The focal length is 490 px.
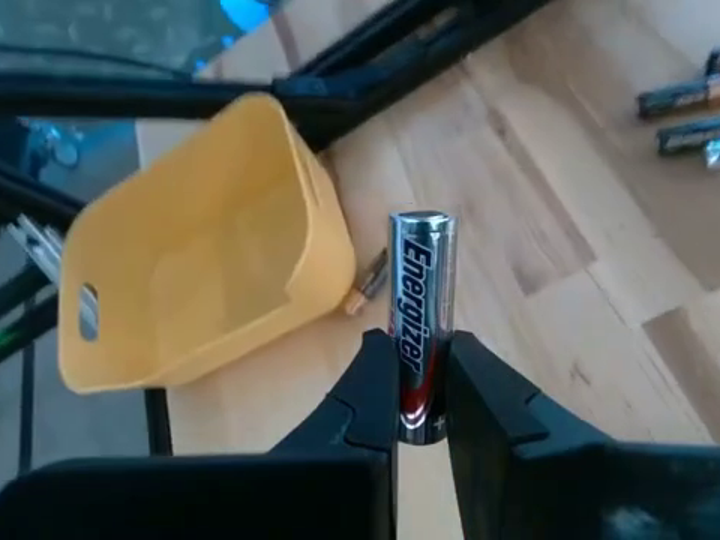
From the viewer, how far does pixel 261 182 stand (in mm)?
380

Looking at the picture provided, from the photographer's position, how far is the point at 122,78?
11.88 inches

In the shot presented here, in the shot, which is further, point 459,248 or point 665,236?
point 459,248

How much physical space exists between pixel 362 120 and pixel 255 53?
168mm

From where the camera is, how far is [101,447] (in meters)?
1.618

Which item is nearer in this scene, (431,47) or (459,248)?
(459,248)

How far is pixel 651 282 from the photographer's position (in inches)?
9.62

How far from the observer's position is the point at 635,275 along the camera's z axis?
0.818 ft

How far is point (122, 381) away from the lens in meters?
0.351

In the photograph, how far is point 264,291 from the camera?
1.194 ft

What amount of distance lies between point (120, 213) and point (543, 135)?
12.04 inches

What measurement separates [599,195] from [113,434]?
1.742m

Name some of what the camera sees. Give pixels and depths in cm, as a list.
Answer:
- yellow tray (192,285): 40.1 cm

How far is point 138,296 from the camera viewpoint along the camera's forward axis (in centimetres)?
40.5

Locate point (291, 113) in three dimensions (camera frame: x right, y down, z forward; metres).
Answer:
(-0.048, -0.110, 0.344)

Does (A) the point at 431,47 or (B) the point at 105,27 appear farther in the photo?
(B) the point at 105,27

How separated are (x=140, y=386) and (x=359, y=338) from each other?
0.486 feet

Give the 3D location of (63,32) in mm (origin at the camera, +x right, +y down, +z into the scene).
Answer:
(-1056, -848, 1754)
